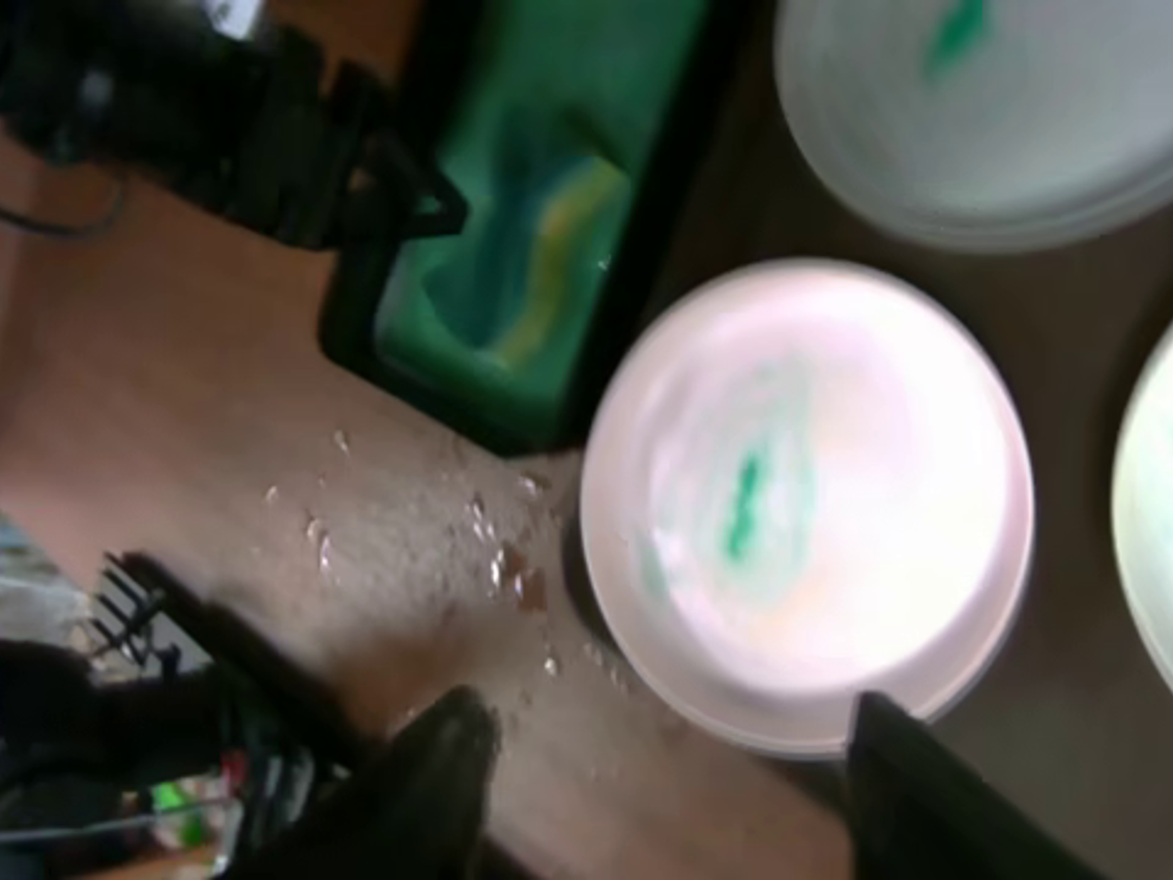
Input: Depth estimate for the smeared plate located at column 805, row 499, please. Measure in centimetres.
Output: 32.3
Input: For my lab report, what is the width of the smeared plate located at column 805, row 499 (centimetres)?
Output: 18.6
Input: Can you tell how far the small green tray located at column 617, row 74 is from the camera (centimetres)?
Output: 39.6
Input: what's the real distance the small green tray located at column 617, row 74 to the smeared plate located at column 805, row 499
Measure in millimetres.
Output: 234
